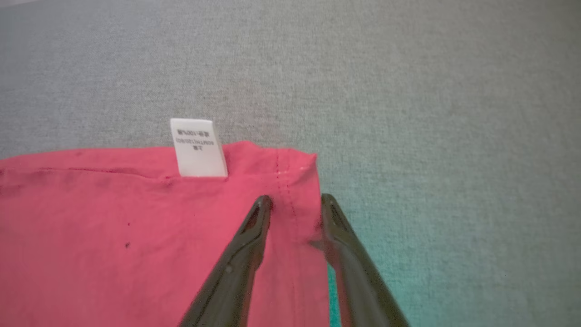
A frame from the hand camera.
does the camera sit more than 50 mm from the small white care label at x=199, y=147
(yes/no)
yes
How far back from the lens is the spot at pixel x=199, y=131, in millimetres?
around 107 mm
The spot at pixel x=119, y=25 is how far from the small white care label at x=199, y=147, in millimetres?
around 167 mm
Give me the range from the camera to the spot at pixel x=119, y=25. Report lengths in millimetres.
around 186 mm
Which is the more distant of the spot at pixel x=144, y=65 and the spot at pixel x=400, y=200?
the spot at pixel x=144, y=65
Give the depth of the spot at pixel x=209, y=86 relative to the camera. Report lengths in millimetres.
around 158 mm
If I'm looking through this camera, how far away is the spot at pixel x=287, y=112, in millimetres?
around 149 mm
